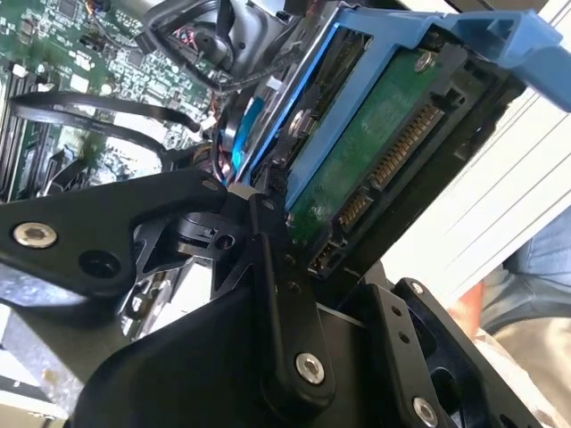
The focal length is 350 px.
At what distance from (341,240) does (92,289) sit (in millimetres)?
68

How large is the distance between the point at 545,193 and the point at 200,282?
38.7cm

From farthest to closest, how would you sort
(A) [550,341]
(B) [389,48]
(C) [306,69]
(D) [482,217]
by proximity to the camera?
(A) [550,341] > (D) [482,217] > (C) [306,69] > (B) [389,48]

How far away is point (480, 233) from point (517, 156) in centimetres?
9.9

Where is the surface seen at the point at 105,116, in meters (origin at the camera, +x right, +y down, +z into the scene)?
(-0.163, -0.088, 0.319)

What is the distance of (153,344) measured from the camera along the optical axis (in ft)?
0.203

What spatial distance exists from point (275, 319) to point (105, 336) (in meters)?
0.031

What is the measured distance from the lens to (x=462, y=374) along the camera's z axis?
0.298ft

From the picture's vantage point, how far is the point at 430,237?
1.373 ft

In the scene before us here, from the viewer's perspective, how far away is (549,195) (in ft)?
1.284

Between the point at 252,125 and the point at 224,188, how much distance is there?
0.133 metres

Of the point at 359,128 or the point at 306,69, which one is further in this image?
the point at 306,69

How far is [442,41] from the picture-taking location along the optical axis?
0.095 metres

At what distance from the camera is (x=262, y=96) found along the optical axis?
24.2cm

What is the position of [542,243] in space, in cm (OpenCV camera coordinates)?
(53.1, 6.3, 71.7)

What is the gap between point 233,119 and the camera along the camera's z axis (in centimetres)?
22.5

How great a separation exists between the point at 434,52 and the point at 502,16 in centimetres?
1.8

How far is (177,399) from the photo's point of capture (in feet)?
0.183

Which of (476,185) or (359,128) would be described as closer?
(359,128)

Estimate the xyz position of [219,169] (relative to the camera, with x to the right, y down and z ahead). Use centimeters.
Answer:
(-4.8, -3.3, 26.4)

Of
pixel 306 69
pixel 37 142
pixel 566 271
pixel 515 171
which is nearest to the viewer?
pixel 306 69

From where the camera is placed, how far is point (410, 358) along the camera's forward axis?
7.9 centimetres

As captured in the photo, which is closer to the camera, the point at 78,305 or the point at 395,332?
the point at 78,305
